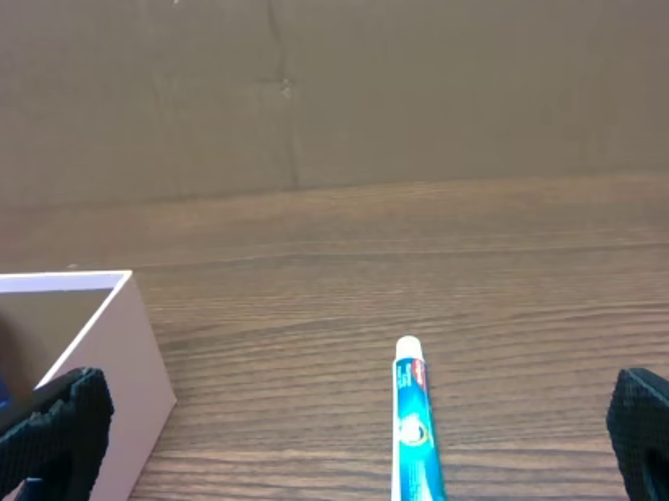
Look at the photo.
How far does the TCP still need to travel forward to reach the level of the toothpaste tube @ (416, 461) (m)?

0.122

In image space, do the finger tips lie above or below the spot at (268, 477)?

above

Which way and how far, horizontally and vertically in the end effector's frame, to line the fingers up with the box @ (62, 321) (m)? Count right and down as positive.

[-0.182, 0.129]

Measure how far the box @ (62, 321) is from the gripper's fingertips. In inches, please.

11.6

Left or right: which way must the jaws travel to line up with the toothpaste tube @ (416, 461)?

right

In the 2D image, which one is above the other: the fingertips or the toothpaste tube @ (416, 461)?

the fingertips

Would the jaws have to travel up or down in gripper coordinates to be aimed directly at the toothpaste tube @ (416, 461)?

down

